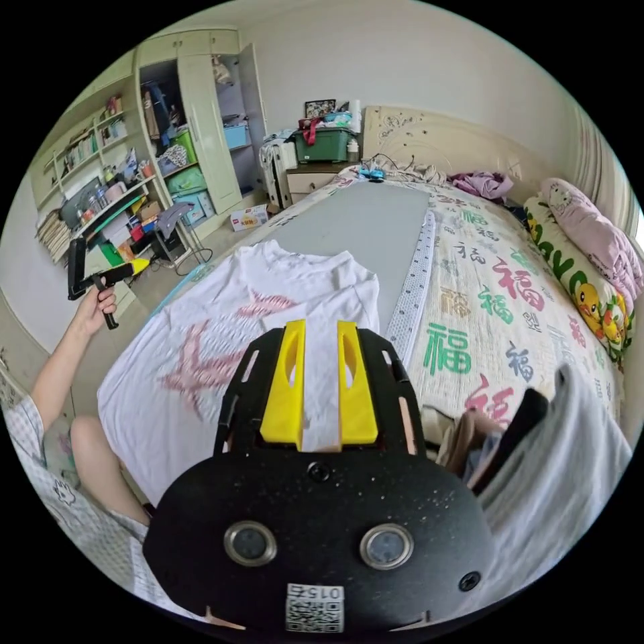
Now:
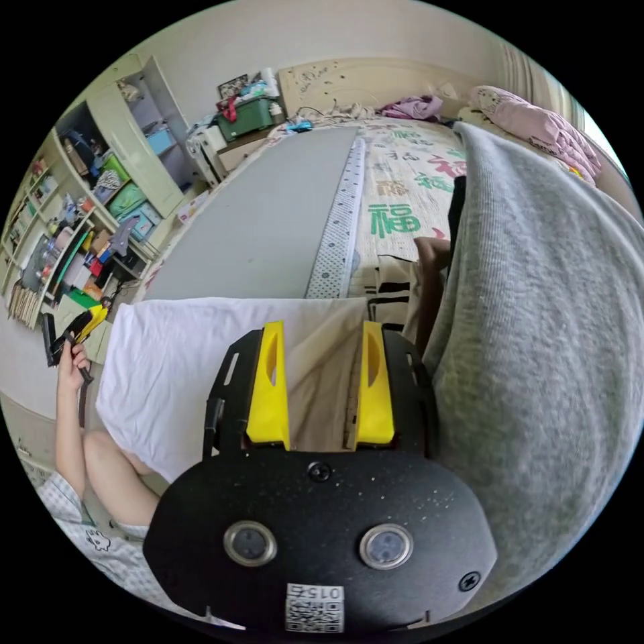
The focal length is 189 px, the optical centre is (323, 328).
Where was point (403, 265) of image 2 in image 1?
[442, 425]
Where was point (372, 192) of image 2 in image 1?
[435, 305]
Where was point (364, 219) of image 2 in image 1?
[420, 344]
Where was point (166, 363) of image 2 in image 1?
[181, 421]
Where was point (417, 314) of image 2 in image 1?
hidden
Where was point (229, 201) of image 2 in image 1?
[285, 248]
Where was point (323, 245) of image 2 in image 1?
hidden
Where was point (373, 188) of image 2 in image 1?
[437, 299]
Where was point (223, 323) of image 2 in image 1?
hidden
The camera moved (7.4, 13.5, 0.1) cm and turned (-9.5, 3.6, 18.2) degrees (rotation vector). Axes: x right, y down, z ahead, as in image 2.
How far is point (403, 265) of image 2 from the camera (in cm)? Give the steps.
Same point in image 1: (442, 425)
Lens distortion: too large to triangulate
Depth by eye ≈ 25.8 cm
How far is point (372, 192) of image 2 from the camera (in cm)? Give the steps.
Same point in image 1: (435, 305)
Lens distortion: too large to triangulate
Depth by eye ≈ 37.6 cm
